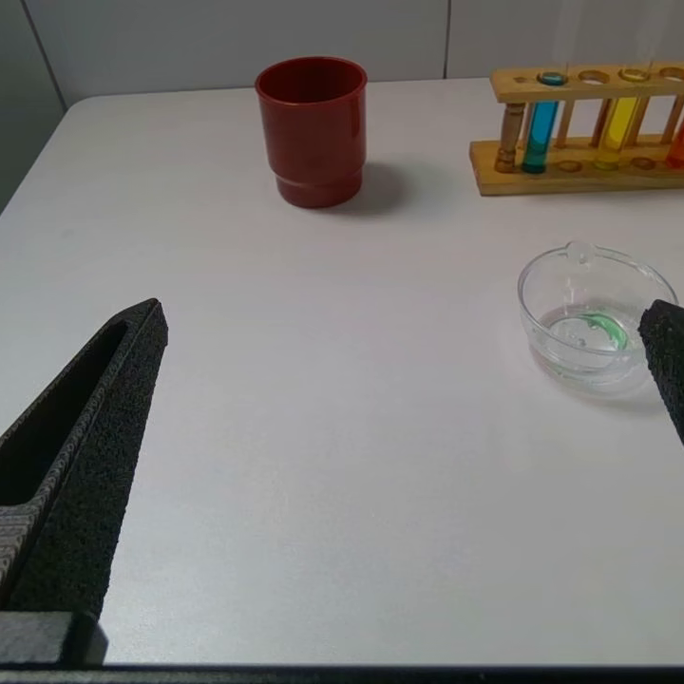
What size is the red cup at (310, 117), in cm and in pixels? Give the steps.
Real span ≈ 11.4 cm
Edges: (310, 57), (310, 207)
Span in the image = 207 - 57 = 150 px
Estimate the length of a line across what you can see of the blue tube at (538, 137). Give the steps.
Real span ≈ 5.8 cm
Edges: (532, 173), (546, 101)
Span in the image = sqrt((546 - 532)^2 + (173 - 101)^2) = 73 px
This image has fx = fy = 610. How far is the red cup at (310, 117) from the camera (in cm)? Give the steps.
Depth = focal length * real span / span in the image = 610 * 11.4 / 150 = 46.4 cm
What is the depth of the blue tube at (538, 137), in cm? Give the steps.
Depth = focal length * real span / span in the image = 610 * 5.8 / 73 = 48.5 cm
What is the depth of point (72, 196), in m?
0.51
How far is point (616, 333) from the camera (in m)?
0.38
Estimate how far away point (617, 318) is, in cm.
38.8
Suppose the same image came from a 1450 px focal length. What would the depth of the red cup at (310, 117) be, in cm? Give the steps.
Depth = focal length * real span / span in the image = 1450 * 11.4 / 150 = 110.2 cm
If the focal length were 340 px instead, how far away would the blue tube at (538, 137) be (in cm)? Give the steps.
Depth = focal length * real span / span in the image = 340 * 5.8 / 73 = 27.0 cm
